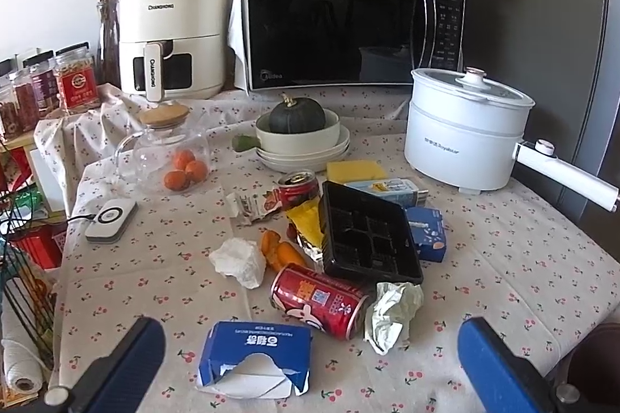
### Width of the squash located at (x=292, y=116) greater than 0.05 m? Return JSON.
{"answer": true}

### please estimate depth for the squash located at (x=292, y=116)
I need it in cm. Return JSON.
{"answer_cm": 57.1}

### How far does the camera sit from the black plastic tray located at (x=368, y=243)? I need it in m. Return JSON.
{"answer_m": 0.370}

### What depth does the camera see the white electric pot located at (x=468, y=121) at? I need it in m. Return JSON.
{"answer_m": 0.490}

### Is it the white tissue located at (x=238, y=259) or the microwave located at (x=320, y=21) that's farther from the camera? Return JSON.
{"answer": "microwave"}

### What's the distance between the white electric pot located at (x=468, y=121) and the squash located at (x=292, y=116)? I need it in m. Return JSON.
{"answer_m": 0.290}

